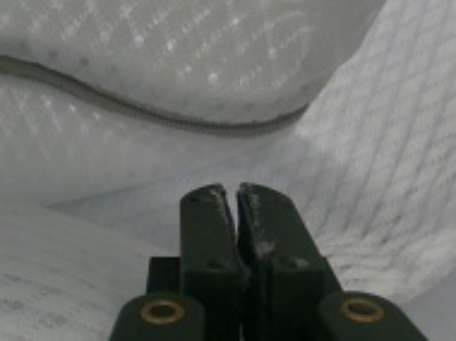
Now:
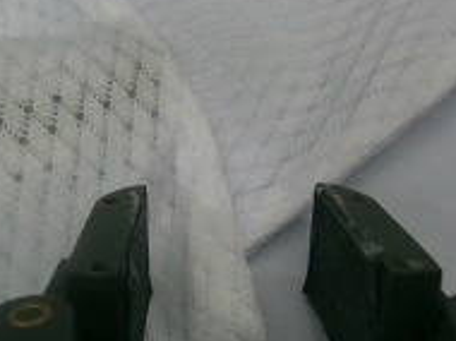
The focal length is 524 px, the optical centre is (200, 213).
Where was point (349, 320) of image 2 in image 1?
on the gripper
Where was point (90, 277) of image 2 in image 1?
on the gripper
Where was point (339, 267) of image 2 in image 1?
on the gripper
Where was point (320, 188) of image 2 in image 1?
on the gripper
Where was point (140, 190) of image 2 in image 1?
on the gripper
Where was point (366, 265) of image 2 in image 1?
on the gripper
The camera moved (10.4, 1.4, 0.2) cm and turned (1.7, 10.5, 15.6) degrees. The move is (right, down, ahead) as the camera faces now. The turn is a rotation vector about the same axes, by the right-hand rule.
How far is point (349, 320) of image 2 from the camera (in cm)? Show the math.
In image 1: it moves with the camera, so can't triangulate
Depth by eye: about 8.1 cm
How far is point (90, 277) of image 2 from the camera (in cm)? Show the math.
In image 1: it moves with the camera, so can't triangulate
Depth by eye: about 6.9 cm
